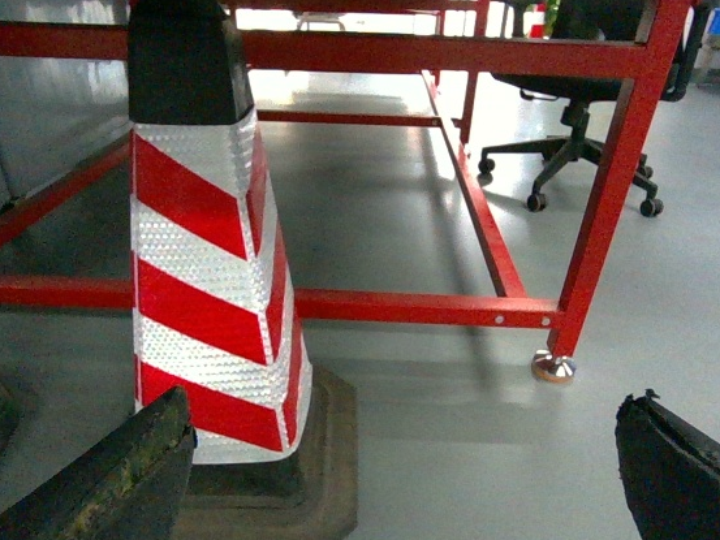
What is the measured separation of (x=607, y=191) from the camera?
30.78 inches

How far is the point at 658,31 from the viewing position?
67.0 cm

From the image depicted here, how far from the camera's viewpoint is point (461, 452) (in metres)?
0.815

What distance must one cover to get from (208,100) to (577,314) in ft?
2.314

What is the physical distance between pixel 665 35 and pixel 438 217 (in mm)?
960

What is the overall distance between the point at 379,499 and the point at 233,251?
0.426 m

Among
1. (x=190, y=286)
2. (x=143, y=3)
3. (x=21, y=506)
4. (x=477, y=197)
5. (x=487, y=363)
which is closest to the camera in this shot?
(x=21, y=506)

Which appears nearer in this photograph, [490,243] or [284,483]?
[284,483]

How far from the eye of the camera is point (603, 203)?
79.3cm

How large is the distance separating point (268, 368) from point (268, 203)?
0.641 feet

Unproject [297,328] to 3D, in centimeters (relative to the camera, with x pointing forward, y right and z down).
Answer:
(73.4, -8.9, 8.3)

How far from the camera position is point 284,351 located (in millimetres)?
650

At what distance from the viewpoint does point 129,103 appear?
495 millimetres

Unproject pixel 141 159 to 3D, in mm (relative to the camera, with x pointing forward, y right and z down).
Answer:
(510, -214, -108)

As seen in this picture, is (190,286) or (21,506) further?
(190,286)

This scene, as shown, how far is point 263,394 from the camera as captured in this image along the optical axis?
0.620 metres

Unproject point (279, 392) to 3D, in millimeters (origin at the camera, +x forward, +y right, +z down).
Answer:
(626, -98, 148)

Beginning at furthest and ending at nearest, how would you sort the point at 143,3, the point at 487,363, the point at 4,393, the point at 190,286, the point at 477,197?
the point at 477,197 > the point at 487,363 > the point at 4,393 > the point at 190,286 > the point at 143,3

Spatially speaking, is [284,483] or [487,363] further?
[487,363]

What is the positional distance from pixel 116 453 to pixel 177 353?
21.47 inches

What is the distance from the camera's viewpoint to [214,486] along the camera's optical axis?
0.666 m

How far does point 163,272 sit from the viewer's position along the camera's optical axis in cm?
55.5

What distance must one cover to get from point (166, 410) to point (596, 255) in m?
0.862
